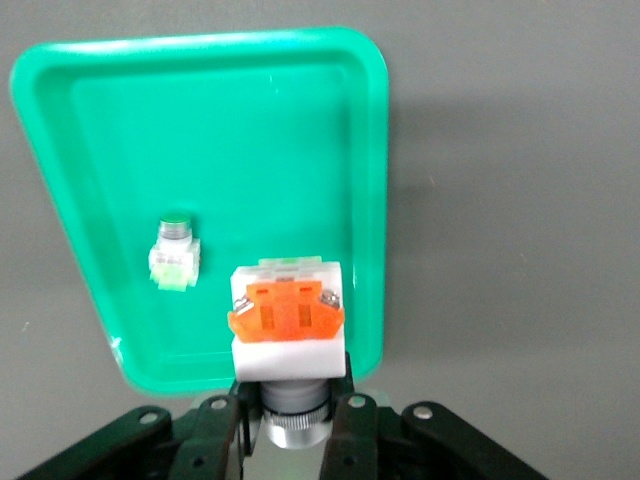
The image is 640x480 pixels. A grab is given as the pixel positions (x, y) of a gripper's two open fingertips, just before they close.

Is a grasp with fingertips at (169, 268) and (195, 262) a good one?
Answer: No

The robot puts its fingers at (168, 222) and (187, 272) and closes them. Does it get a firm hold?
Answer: No

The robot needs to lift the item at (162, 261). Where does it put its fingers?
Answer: [[144, 245], [211, 248]]

